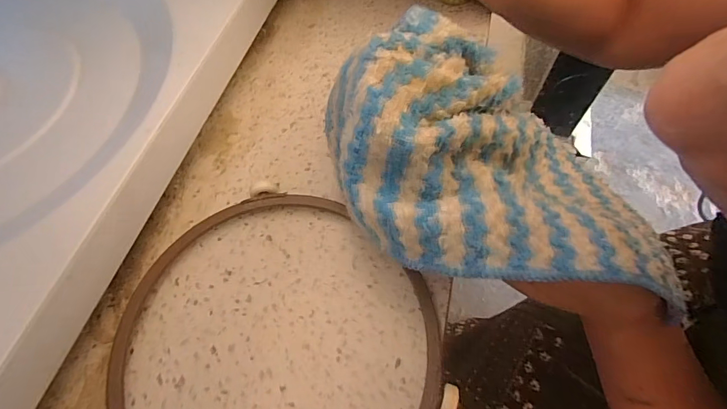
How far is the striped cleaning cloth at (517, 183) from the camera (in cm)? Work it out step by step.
Opposite edges: (406, 11), (682, 321)
Physical size ≈ 18.3 cm
Size in the image = √((682 - 406)² + (321 - 11)²) = 415 px
Focal length ≈ 410 px
Distance = focal length × physical size / size in the image = 410 × 18.3 / 415 = 18.1 cm
